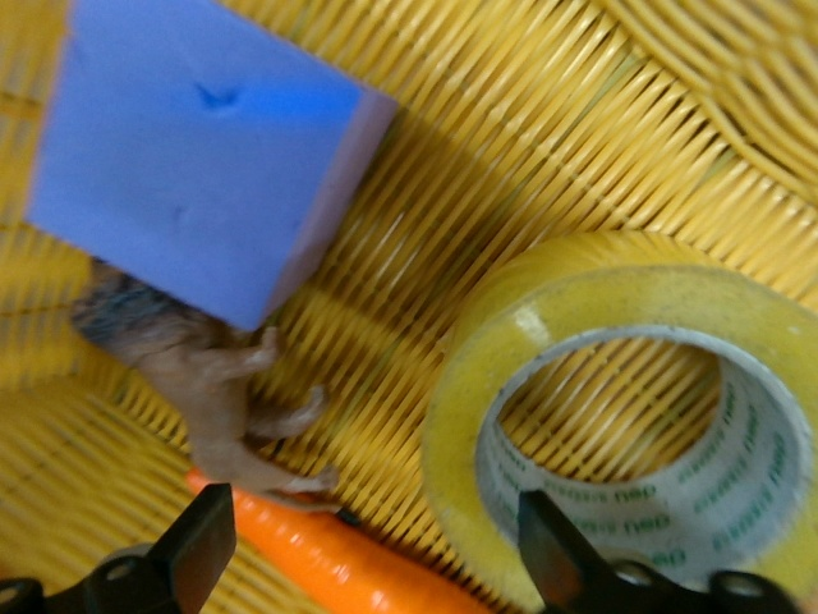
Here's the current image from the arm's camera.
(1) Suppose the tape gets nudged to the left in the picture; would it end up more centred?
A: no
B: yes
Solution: B
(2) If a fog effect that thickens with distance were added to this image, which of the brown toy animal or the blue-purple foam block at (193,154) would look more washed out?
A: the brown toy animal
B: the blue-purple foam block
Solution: A
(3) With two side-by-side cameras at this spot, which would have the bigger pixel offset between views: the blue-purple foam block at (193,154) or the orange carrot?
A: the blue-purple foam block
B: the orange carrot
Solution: A
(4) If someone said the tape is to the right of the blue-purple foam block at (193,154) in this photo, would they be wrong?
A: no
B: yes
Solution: A
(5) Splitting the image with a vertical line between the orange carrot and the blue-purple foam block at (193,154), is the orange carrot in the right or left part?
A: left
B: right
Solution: B
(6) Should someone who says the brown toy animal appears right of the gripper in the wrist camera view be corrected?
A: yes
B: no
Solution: A
